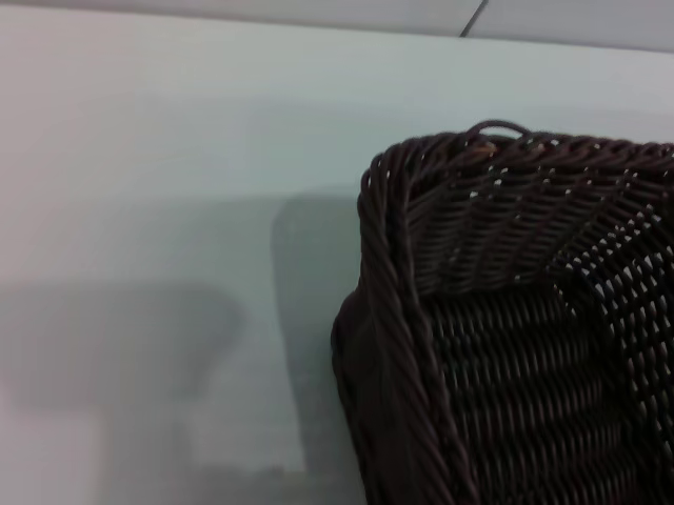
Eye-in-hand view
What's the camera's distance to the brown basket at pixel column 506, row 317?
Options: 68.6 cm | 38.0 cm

38.0 cm

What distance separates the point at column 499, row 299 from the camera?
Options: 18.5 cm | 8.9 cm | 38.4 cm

38.4 cm

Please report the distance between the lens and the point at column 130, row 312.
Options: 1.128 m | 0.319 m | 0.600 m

0.319 m

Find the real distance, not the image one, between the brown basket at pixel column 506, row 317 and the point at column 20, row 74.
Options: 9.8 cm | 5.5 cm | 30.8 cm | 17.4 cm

30.8 cm

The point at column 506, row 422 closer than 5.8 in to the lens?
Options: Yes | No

No

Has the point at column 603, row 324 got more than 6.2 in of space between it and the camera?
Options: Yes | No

Yes

